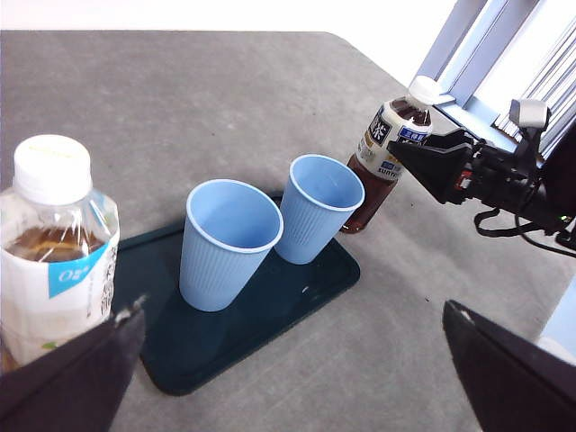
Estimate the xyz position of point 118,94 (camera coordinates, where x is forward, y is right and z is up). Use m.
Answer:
(0.587, -0.252, 0.175)

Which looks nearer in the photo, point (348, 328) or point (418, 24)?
point (348, 328)

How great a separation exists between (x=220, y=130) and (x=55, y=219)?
0.443m

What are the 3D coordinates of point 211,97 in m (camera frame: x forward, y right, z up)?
(0.672, -0.136, 0.195)

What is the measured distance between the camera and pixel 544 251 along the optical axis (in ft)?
2.331

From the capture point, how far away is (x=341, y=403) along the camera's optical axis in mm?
383

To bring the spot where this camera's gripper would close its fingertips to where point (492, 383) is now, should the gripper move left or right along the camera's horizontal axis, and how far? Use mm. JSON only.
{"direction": "right", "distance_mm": 45}

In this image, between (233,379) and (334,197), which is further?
(334,197)

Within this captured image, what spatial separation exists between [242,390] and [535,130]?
0.366 metres

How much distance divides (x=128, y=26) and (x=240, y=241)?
1.766 feet

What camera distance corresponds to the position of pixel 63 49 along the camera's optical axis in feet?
2.018

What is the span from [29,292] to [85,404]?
0.450 ft

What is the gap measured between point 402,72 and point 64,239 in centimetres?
161.1

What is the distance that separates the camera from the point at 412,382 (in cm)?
42.7

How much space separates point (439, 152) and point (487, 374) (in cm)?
35.7

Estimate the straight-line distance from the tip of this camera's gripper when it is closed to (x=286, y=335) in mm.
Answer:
303

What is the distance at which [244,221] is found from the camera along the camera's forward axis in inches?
15.43

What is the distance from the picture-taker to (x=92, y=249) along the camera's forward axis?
8.03 inches

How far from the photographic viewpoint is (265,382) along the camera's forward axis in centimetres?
37.1

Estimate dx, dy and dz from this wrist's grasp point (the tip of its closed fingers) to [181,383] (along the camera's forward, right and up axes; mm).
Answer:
(216, -95, -109)

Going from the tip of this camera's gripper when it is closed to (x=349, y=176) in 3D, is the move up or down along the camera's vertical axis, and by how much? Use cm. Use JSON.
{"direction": "up", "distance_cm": 7.4}

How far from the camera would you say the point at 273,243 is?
33.7 centimetres

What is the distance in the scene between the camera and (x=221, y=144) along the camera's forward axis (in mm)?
594

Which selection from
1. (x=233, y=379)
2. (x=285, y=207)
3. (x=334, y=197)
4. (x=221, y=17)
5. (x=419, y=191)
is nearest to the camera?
(x=233, y=379)

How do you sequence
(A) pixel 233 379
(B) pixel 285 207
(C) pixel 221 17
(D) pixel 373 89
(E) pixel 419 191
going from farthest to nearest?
(D) pixel 373 89 → (C) pixel 221 17 → (E) pixel 419 191 → (B) pixel 285 207 → (A) pixel 233 379

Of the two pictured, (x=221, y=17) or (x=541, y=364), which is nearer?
(x=541, y=364)

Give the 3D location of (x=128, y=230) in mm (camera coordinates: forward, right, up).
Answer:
(432, -175, -15)
